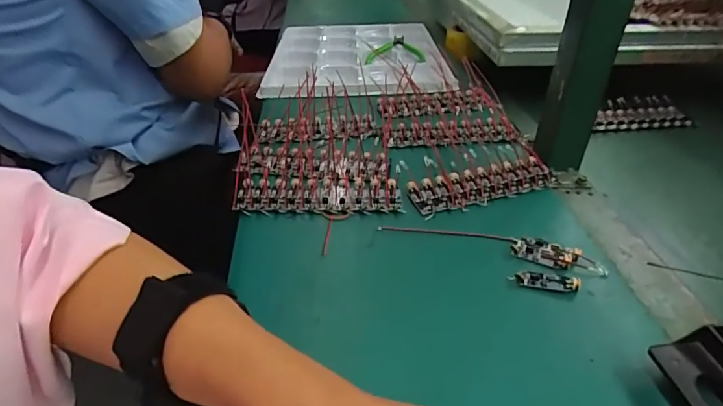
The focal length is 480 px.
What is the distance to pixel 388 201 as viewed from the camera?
45.1cm

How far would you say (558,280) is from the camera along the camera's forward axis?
36.5cm

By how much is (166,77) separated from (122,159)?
5.37 inches

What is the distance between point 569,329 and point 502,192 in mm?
171

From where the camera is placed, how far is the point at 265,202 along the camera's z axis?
0.447 m

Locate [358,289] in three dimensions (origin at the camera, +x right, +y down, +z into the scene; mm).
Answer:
(-2, 68, 371)

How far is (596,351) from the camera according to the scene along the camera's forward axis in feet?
1.044

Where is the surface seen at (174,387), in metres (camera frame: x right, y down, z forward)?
(-0.087, 0.086, 0.221)

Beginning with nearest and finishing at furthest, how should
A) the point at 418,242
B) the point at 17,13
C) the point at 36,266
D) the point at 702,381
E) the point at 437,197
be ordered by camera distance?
the point at 36,266, the point at 702,381, the point at 418,242, the point at 437,197, the point at 17,13

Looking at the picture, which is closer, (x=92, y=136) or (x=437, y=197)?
(x=437, y=197)

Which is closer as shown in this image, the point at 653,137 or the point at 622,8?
the point at 622,8

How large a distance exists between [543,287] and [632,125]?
0.403 m

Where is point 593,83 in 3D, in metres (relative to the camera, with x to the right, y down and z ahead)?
(0.229, -0.117, 0.468)

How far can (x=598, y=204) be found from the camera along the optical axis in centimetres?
47.5

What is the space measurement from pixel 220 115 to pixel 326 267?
1.811ft

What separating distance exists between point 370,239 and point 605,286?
0.618ft

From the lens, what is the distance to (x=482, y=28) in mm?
789

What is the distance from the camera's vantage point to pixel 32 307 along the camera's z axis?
8.53 inches

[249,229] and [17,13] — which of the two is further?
[17,13]

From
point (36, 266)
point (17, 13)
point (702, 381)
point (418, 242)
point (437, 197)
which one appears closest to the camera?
point (36, 266)

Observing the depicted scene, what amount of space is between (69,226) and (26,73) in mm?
532

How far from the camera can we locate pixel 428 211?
0.443 meters

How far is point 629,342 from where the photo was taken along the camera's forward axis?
32.1cm
